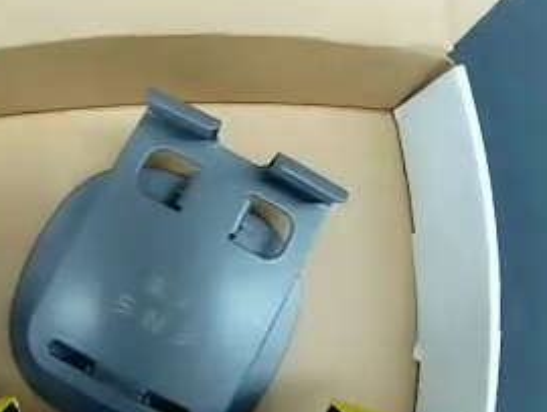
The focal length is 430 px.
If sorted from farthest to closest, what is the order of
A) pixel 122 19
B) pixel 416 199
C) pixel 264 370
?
pixel 416 199 > pixel 264 370 > pixel 122 19

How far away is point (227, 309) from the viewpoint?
10.8 centimetres

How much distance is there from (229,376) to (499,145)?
14.3 centimetres

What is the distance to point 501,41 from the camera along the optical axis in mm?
180

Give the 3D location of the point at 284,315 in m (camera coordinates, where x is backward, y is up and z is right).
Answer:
(-0.124, -0.032, 0.004)

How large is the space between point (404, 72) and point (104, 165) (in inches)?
3.83

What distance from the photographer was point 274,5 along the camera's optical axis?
0.100 meters

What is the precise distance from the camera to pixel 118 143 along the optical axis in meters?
0.125

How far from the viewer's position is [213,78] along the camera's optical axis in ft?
0.400

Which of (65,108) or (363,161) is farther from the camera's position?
(363,161)

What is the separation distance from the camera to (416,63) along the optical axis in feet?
0.396

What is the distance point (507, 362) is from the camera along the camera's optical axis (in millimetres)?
150

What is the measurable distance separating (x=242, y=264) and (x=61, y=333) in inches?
2.01

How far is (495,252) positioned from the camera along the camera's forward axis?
10.6cm

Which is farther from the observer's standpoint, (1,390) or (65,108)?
(65,108)

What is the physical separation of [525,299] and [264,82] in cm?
13.6

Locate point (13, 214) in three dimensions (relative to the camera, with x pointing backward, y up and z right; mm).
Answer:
(-113, -1, -78)

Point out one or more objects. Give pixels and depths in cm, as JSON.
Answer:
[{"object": "dark grey metal phone stand", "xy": [157, 289], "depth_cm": 10.4}, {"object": "box floor", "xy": [353, 327], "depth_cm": 13.3}]
